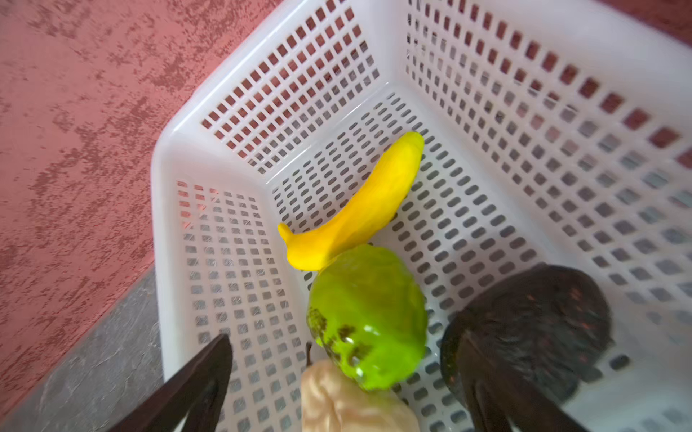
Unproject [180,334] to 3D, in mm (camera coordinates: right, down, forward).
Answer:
(-101, 71, 151)

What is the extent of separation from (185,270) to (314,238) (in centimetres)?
9.8

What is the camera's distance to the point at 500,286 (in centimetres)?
13.5

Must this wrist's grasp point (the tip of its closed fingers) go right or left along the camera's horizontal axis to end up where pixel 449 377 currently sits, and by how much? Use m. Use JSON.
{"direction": "right", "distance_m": 0.058}

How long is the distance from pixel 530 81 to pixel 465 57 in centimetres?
4.7

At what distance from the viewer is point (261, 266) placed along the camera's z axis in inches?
8.90

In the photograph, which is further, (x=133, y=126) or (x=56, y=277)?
(x=56, y=277)

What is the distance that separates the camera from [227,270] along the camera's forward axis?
0.655ft

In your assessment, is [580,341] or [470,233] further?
[470,233]

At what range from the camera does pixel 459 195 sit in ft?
0.650

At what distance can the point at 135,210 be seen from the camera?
30.7 cm

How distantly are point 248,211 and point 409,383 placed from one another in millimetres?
205

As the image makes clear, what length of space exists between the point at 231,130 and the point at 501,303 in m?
0.253

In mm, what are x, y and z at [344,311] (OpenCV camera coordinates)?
(1, 53, 138)

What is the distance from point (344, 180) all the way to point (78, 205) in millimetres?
294

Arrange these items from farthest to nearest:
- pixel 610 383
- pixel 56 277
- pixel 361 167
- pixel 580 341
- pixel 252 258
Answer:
pixel 56 277
pixel 361 167
pixel 252 258
pixel 610 383
pixel 580 341

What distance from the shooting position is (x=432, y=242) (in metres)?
0.197

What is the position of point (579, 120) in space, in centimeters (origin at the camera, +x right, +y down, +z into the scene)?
(11.0, -4.0, 11.2)

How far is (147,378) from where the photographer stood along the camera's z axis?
0.295 metres

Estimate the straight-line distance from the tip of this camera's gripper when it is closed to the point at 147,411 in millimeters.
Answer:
60

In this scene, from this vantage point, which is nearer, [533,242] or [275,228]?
[533,242]

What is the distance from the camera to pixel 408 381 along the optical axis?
177mm

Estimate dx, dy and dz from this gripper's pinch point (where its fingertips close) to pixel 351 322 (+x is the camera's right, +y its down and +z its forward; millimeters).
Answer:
(5, 6, 40)

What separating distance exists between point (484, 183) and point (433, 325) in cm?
11.1

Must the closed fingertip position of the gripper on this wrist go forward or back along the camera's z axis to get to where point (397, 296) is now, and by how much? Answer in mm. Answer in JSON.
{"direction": "forward", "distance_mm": 48}

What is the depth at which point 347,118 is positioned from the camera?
0.269 metres

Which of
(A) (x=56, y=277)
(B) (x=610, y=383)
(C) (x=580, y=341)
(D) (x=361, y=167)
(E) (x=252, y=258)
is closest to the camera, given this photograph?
(C) (x=580, y=341)
